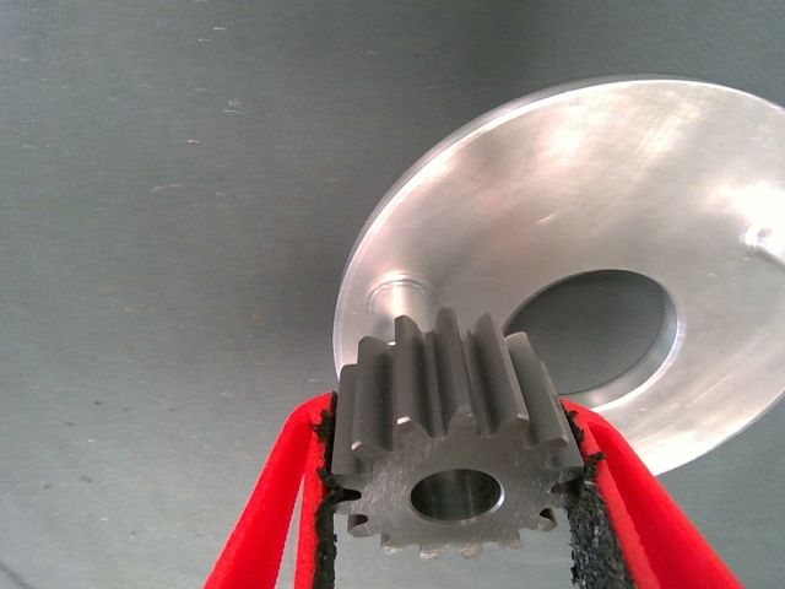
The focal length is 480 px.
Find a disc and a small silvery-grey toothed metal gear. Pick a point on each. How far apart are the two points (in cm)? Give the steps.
Disc: pixel (606, 215), depth ~ 11.0 cm
Small silvery-grey toothed metal gear: pixel (456, 453), depth ~ 7.3 cm
Difference across the image ~ 5.8 cm
Depth difference = 11.0 - 7.3 = 3.7 cm
Straight-line distance = sqrt(difference across the image**2 + depth difference**2) = sqrt(5.8**2 + 3.7**2) = 6.9 cm
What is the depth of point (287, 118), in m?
0.101
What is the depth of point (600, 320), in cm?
13.4
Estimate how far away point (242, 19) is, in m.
0.091
